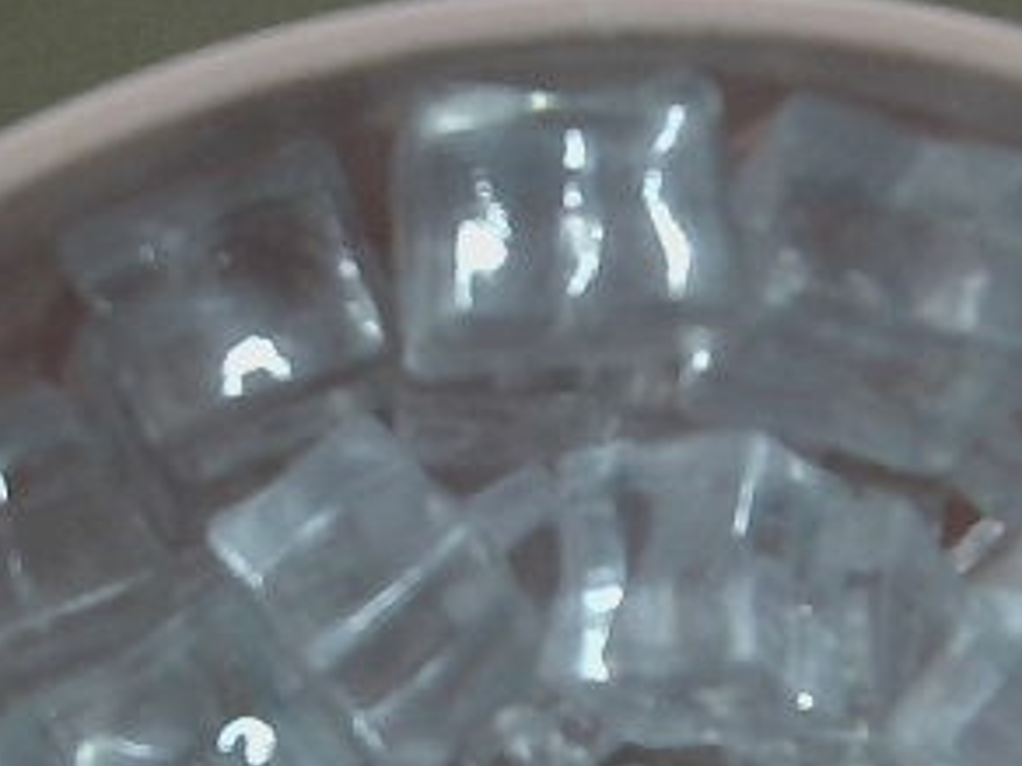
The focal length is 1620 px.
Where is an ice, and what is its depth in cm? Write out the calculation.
Position in the image: (239, 337)
Edges: (76, 382), (368, 275)
Size in the image = sqrt((368 - 76)^2 + (382 - 275)^2) = 311 px
True size: about 2.6 cm
Distance = focal length * true size / size in the image = 1620 * 2.6 / 311 = 13.5 cm
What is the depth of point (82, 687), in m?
0.146
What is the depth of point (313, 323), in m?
0.133
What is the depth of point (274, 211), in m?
0.122
